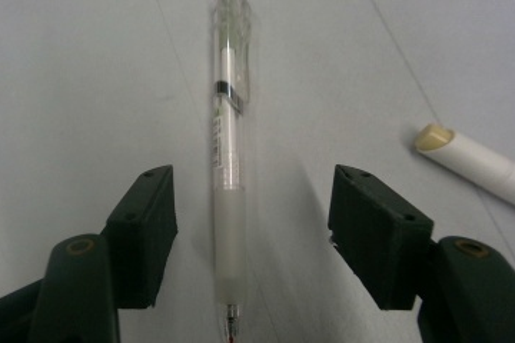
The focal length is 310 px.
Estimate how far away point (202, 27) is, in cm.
13.8
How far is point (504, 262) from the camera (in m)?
0.060
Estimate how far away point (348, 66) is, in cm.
13.2
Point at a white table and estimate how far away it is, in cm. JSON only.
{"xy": [52, 93], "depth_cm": 13.3}
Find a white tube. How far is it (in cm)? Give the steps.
Position in the image: (474, 165)
Opposite edges: (469, 179), (487, 147)
Size in the image = sqrt((487 - 469)**2 + (179 - 147)**2) = 37 px
Real size ~ 1.3 cm
Distance = focal length * real size / size in the image = 310 * 1.3 / 37 = 10.9 cm
